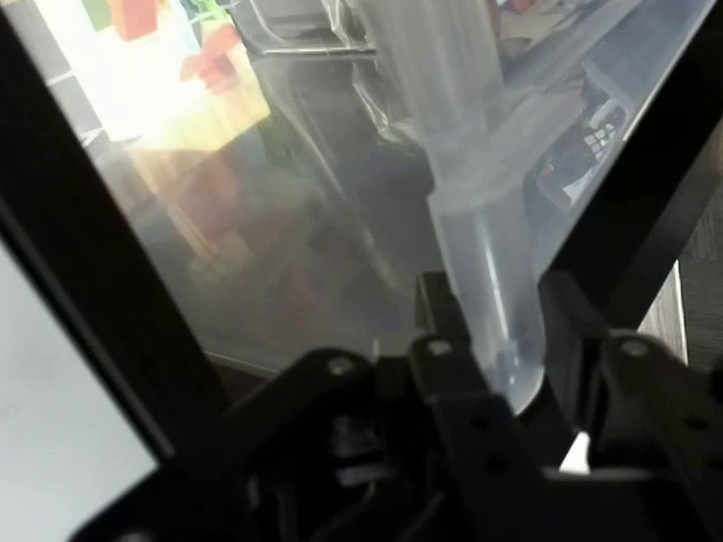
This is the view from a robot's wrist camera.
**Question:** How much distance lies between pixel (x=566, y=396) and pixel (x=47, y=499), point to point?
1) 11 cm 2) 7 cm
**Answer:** 1) 11 cm

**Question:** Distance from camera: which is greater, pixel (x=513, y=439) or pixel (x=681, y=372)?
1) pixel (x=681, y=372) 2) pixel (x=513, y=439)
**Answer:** 1) pixel (x=681, y=372)

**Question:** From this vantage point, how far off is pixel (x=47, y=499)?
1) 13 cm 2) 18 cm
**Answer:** 1) 13 cm

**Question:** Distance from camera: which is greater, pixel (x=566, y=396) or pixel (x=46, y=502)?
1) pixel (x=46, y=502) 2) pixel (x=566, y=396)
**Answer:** 2) pixel (x=566, y=396)

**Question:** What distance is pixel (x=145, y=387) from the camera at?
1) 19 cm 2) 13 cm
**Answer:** 2) 13 cm

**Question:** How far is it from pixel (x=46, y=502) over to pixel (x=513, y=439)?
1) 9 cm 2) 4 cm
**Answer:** 1) 9 cm

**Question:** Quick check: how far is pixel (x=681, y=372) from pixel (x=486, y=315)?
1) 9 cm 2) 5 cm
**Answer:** 2) 5 cm

